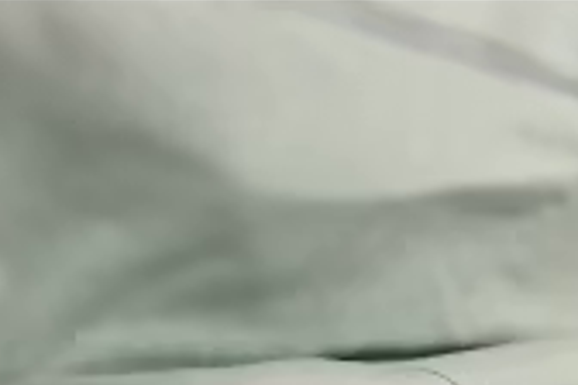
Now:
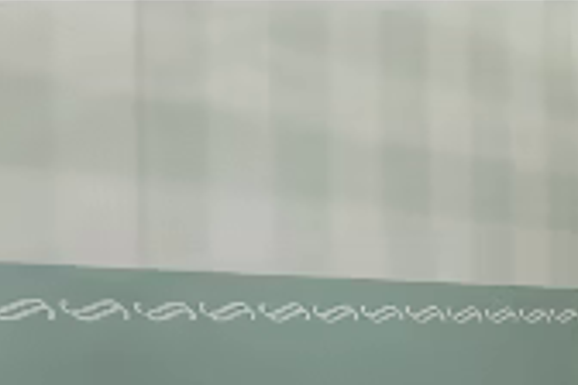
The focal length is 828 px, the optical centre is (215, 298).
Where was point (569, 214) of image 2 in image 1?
out of view
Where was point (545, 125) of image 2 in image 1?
out of view
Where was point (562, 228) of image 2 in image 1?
out of view
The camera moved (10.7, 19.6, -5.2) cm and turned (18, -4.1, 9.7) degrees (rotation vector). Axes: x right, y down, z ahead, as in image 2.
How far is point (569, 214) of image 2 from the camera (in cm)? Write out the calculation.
Match in image 1: out of view, so can't triangulate
Depth ≈ 54.5 cm
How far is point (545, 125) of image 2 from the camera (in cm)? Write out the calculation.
Match in image 1: out of view, so can't triangulate
Depth ≈ 53.2 cm
